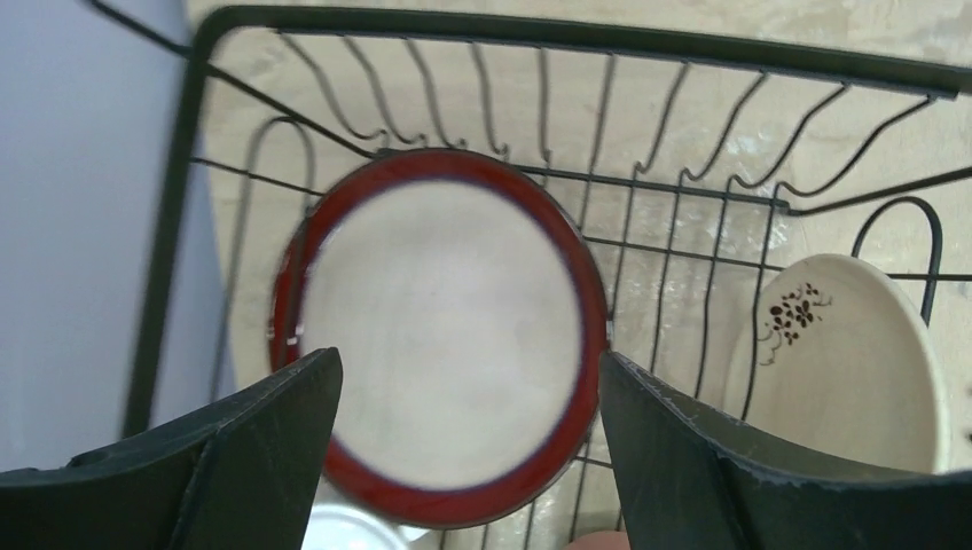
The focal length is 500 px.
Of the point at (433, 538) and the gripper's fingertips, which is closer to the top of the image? the gripper's fingertips
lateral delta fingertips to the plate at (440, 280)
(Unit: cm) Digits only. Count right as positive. -2.2
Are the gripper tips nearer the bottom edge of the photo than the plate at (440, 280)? yes
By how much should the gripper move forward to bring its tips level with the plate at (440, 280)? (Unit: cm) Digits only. 10.2
